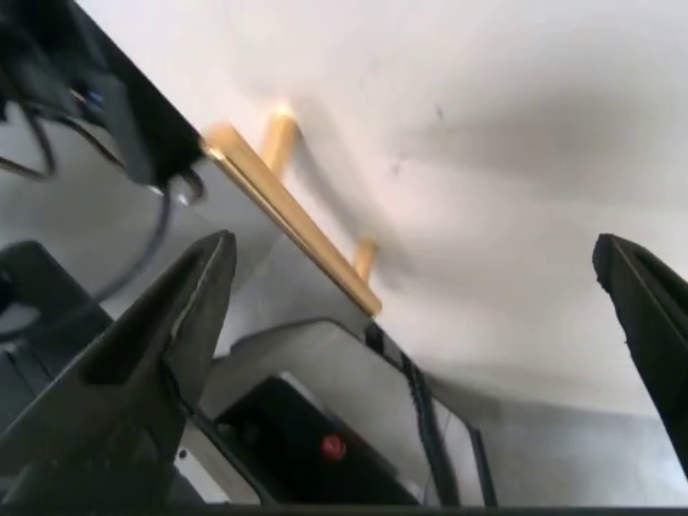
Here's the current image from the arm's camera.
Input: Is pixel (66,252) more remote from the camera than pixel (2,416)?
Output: yes
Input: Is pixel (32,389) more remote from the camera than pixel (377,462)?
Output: no
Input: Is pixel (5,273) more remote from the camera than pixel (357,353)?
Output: no
